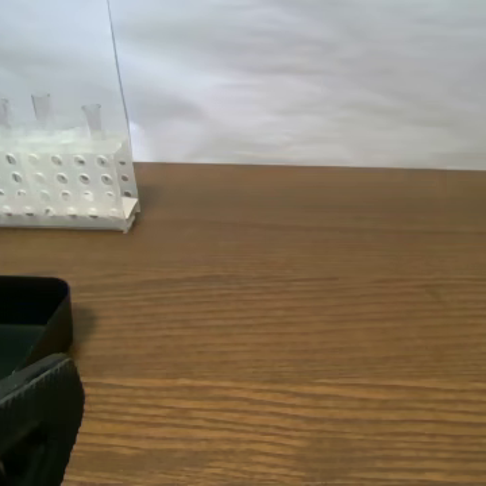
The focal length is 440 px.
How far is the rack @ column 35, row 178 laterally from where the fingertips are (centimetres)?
27.6 cm to the left

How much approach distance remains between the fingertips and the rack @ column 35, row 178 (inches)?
12.2 in

